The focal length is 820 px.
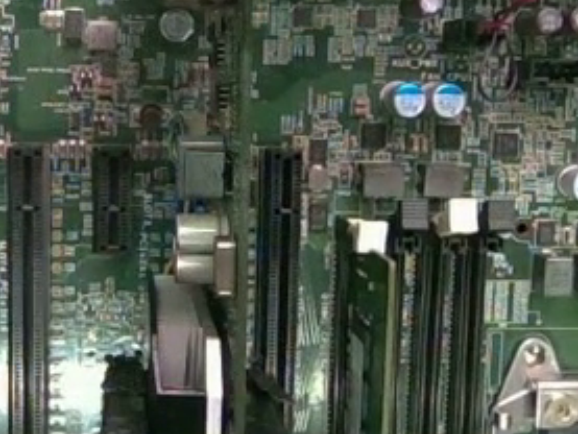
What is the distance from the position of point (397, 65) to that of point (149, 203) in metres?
0.07

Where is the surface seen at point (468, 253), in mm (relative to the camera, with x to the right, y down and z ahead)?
(44, 9, 216)

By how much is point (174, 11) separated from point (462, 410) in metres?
0.12

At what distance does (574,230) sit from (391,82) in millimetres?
61

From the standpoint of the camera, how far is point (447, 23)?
0.21 meters

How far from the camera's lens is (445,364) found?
22.3 centimetres

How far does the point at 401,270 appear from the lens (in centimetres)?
21.3

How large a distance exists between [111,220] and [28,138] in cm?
2.9

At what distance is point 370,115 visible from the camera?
0.21 m

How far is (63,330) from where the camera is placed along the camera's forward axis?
204 mm

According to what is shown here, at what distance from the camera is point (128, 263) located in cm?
20.4

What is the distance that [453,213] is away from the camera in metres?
0.20

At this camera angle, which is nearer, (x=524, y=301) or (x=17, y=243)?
(x=17, y=243)

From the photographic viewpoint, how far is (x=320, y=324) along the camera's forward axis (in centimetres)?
21.5

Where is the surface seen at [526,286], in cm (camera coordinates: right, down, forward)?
(5.9, 1.7, 22.4)

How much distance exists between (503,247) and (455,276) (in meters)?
0.01

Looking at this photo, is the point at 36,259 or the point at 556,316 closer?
the point at 36,259

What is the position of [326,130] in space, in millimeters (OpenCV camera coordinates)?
(9, -22, 208)

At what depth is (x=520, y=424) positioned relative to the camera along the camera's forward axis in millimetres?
229

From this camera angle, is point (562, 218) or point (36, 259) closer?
point (36, 259)

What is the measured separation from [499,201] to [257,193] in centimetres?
5.7
